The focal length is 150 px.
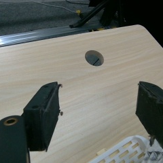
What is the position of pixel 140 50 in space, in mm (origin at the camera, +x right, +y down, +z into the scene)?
(172, -90, 423)

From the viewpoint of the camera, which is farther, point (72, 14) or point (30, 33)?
point (72, 14)

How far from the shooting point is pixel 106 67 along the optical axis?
358 millimetres

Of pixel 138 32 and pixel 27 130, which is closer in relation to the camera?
pixel 27 130

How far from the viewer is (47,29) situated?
4.001ft

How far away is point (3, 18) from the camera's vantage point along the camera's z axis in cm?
117.1

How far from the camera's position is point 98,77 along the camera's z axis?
0.338 meters

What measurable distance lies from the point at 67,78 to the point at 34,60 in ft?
0.258

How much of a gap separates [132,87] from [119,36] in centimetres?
17.1

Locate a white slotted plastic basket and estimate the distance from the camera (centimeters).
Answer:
(123, 151), 25.5 centimeters

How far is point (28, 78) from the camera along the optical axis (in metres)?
0.294

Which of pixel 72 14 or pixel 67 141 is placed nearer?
pixel 67 141

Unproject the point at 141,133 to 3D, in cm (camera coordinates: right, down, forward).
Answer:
(12.3, 10.6, 29.5)

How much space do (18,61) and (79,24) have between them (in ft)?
3.563

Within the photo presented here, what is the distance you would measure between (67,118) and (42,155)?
0.235 ft

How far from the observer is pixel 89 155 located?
25.1 cm

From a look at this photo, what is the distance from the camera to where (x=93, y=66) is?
349 millimetres

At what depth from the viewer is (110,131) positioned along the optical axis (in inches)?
11.04
